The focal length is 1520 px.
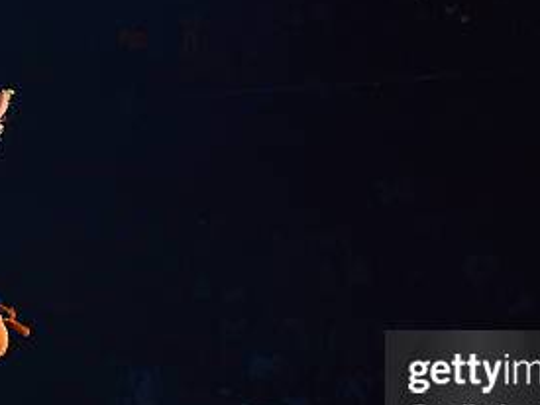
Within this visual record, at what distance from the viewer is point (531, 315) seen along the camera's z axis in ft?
38.7

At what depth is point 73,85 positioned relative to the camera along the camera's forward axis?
40.7 ft

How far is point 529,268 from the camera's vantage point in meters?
12.3

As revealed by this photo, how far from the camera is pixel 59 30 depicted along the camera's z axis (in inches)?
482

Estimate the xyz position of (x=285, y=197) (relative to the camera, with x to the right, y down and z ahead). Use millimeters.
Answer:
(133, -41, 12884)

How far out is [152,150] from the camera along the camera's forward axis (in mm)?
12755

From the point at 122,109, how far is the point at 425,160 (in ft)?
8.49

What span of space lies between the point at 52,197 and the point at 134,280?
94 cm

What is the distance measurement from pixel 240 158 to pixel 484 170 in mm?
2070

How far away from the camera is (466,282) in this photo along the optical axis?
12.3 metres

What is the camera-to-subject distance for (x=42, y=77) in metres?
12.1

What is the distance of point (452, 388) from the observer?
11.2 meters

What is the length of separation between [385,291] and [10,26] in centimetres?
367

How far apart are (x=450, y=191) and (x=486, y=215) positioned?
0.40 meters

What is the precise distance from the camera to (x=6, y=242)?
12.0 m

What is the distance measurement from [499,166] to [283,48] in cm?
208

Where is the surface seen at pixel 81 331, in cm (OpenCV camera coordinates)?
(-151, 103, 1212)

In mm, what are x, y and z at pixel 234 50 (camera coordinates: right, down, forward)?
(-298, -1284, 12877)
